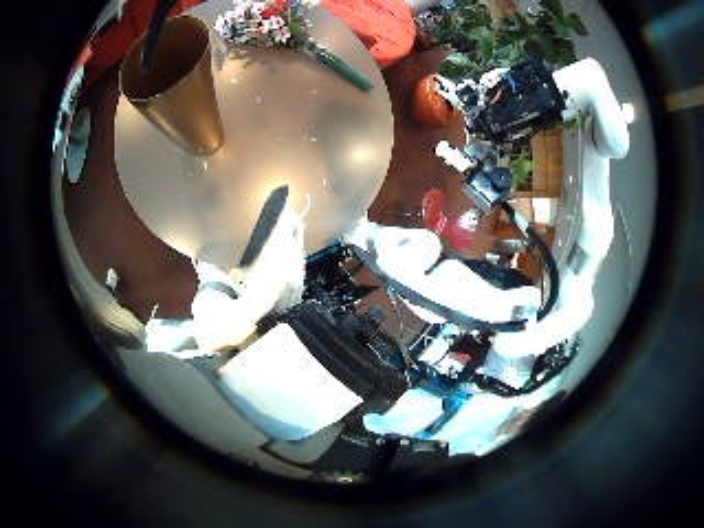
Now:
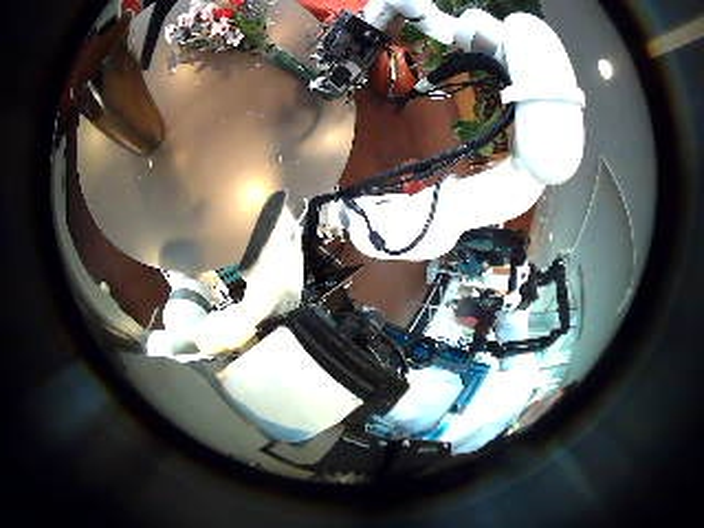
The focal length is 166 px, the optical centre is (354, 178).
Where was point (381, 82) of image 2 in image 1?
[416, 106]
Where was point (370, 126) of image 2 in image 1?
[400, 151]
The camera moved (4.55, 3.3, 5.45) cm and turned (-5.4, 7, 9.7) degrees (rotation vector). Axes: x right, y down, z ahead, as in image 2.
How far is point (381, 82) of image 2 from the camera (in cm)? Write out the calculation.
Same point in image 1: (416, 106)
Lens distortion: too large to triangulate
Estimated depth ≈ 174.2 cm
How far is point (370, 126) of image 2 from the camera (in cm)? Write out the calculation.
Same point in image 1: (400, 151)
Lens distortion: small
With the camera's turn undone = (400, 151) rotated by (5.4, -7, -9.7) degrees = (373, 130)
Disparity in y = 130 − 126 = 4 px, too small to triangulate
Estimated depth ≈ 180.3 cm
